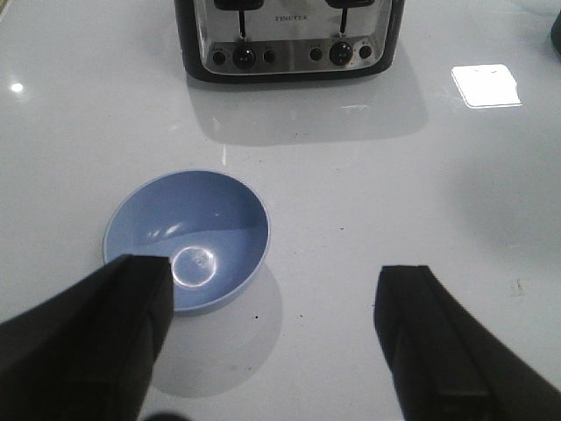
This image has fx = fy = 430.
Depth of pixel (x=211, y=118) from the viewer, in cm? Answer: 51.8 cm
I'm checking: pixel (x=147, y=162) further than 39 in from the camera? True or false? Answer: False
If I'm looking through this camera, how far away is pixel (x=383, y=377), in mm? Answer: 337 mm
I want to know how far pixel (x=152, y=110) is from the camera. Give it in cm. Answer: 52.7 cm
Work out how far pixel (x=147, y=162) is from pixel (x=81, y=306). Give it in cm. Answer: 41.1 cm
